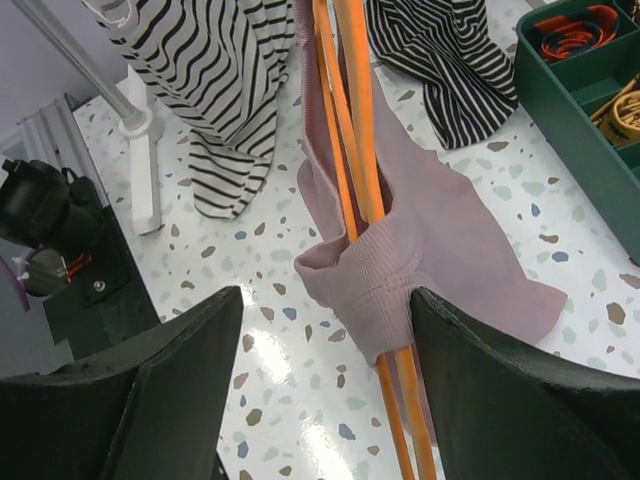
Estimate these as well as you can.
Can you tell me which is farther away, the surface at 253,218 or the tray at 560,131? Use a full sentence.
Looking at the surface at 253,218 and the tray at 560,131, the one further back is the surface at 253,218.
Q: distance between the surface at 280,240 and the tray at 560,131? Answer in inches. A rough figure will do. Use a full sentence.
The distance of the surface at 280,240 from the tray at 560,131 is about 13 inches.
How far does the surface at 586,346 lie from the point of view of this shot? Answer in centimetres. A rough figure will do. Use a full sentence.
In camera coordinates, the surface at 586,346 has a depth of 37 centimetres.
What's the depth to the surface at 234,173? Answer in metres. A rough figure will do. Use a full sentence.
The surface at 234,173 sits 0.52 metres from the camera.
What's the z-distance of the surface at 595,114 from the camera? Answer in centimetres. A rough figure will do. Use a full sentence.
The surface at 595,114 lies at roughly 41 centimetres from the camera.
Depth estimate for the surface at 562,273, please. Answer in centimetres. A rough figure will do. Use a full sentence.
The surface at 562,273 sits 40 centimetres from the camera.
